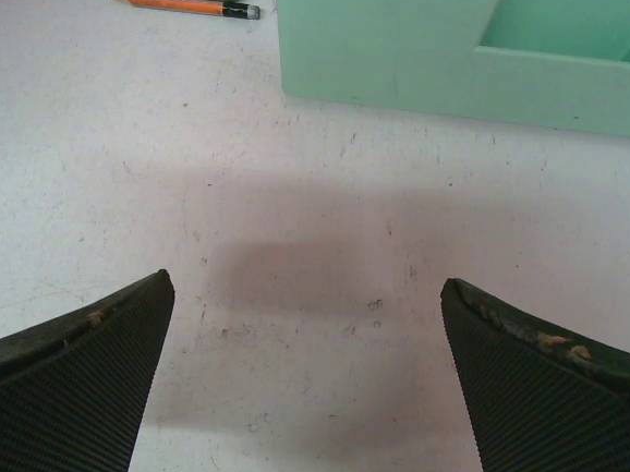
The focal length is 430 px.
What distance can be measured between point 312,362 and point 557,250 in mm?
121

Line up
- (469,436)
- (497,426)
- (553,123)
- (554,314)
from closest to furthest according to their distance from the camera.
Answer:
(497,426)
(469,436)
(554,314)
(553,123)

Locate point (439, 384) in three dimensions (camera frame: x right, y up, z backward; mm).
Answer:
(49, -58, -169)

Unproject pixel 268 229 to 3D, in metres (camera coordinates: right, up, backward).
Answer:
(-0.021, 0.003, -0.192)

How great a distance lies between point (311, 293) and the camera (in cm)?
18.2

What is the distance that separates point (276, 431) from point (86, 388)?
3.60 inches

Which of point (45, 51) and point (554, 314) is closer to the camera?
point (554, 314)

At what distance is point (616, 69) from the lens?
0.18m

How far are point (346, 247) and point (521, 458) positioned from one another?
4.49 inches

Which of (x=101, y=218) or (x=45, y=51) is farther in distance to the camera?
(x=45, y=51)

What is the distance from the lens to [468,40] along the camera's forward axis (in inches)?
6.87

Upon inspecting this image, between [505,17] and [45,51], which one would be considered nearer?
[505,17]

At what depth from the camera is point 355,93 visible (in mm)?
209

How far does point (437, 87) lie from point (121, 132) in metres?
0.15

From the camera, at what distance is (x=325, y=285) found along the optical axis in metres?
0.18

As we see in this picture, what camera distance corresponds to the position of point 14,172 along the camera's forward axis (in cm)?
19.9

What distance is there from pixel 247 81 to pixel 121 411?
17.5cm

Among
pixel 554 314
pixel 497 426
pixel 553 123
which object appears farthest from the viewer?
pixel 553 123

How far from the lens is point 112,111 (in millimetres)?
214

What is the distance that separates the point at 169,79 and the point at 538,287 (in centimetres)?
20.5

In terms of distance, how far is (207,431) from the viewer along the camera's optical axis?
15.9 cm

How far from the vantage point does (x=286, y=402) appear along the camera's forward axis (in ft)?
0.54

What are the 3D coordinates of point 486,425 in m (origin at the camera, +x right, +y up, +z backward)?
(0.040, -0.045, -0.101)
